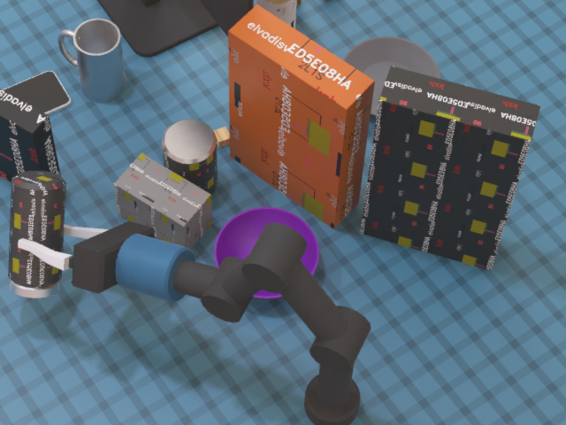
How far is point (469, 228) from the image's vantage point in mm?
1869

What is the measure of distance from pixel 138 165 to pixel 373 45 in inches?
16.85

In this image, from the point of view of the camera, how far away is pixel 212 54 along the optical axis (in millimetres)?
2123

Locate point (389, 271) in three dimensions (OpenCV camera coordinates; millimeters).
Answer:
(146, 81, 1935)

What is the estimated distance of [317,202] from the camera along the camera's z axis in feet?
6.372

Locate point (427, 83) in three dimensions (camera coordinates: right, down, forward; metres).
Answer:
(0.176, -0.156, 1.712)

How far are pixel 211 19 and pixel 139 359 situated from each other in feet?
1.877

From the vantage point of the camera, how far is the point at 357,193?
77.21 inches

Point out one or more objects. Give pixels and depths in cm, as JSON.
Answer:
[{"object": "can", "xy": [192, 152], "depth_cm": 189.7}, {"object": "box", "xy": [164, 202], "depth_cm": 189.3}]

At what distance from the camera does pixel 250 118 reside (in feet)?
6.247

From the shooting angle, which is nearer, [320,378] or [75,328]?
[320,378]

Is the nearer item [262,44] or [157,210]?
[262,44]

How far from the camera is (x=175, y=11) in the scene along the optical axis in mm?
2152

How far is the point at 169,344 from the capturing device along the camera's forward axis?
6.128 ft

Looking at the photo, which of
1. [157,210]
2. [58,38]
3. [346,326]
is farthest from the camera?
[58,38]

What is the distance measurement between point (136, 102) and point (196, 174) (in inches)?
8.45

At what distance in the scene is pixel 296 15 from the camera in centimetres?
216.7

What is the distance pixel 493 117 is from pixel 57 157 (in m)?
0.612
